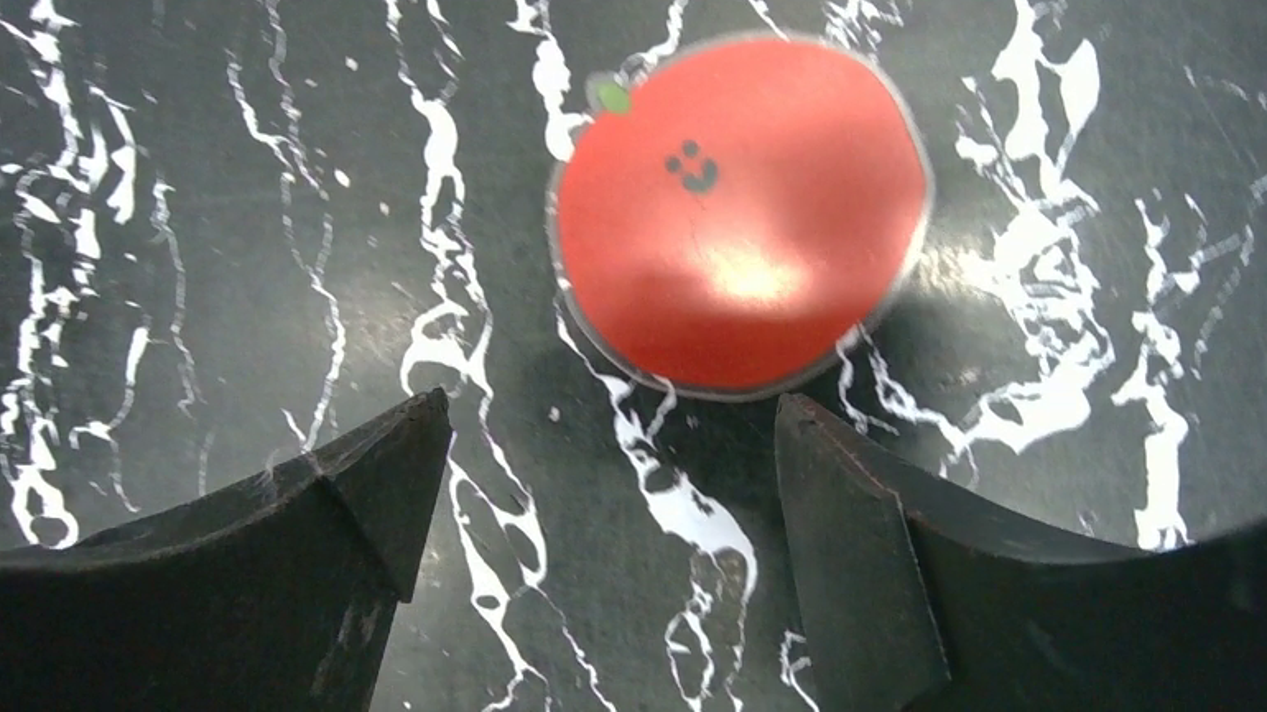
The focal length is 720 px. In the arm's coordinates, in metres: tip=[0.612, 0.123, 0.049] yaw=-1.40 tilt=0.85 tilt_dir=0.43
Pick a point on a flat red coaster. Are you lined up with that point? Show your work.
Flat red coaster: at (742, 214)
Spot straight below the gripper: (641, 390)
Offset right in the image ≈ 0.026 m
Offset up in the image ≈ 0.042 m
Image right, in the arm's axes = (cos(yaw), sin(yaw)) = (cos(-1.40), sin(-1.40)) = (0.170, -0.985)
Image up, in the arm's axes = (-sin(yaw), cos(yaw)) = (0.985, 0.170)
Move = offset right × image right + offset up × image up = 0.026 × (0.170, -0.985) + 0.042 × (0.985, 0.170) = (0.046, -0.018) m
Target = tip + move = (0.612, 0.123) + (0.046, -0.018) = (0.658, 0.105) m
Distance to move = √(0.046² + (-0.018)²) = 0.049 m
Lined up (within 0.02 m)? 0.049 ≥ 0.02, so no
